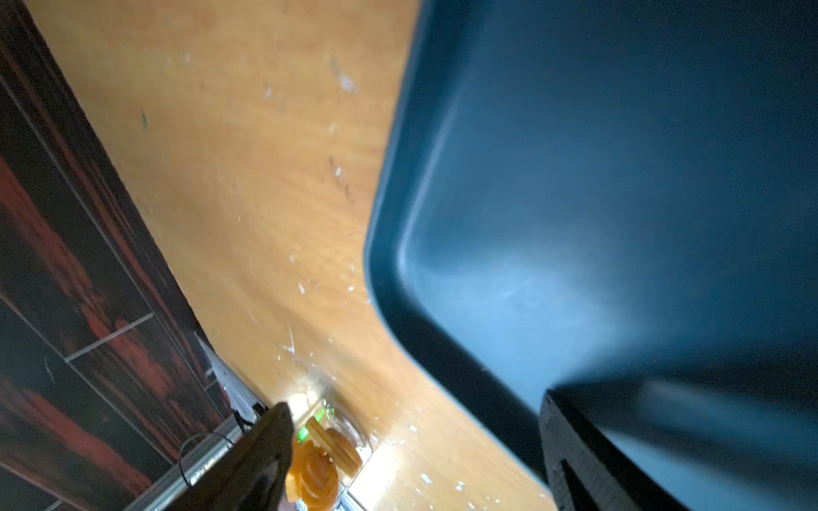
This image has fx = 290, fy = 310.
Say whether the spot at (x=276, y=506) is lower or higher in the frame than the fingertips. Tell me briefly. In the frame, the spot at (x=276, y=506) appears lower than the fingertips.
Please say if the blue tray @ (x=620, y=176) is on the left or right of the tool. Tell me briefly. Hmm, right.
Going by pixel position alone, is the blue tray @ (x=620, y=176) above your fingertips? Yes.
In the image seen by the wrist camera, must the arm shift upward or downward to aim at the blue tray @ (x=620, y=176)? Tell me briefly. Needs to go up.
